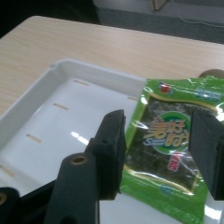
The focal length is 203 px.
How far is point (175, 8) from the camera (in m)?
1.665
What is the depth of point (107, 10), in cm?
185.6
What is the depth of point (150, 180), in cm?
21.8
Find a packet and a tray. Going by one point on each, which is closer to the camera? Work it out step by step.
Packet: at (175, 144), depth ≈ 22.4 cm
Tray: at (34, 140), depth ≈ 30.1 cm
Depths: 22.4 < 30.1
Closer: packet
